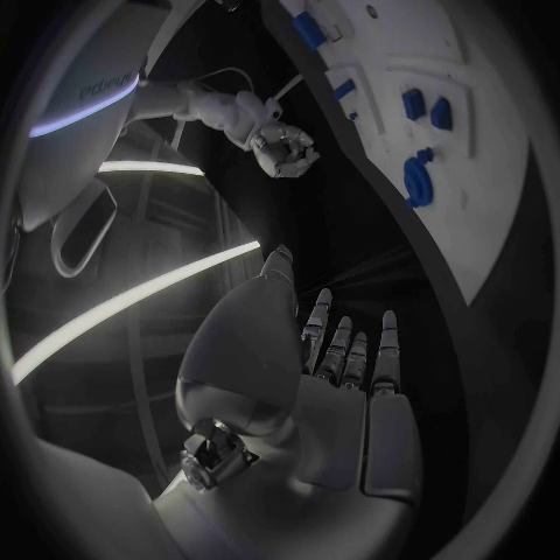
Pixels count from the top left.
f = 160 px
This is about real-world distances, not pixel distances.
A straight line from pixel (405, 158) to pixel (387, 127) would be 5.0 centimeters long.
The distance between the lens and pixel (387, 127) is 17.8 centimeters.
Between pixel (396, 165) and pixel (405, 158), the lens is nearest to pixel (405, 158).
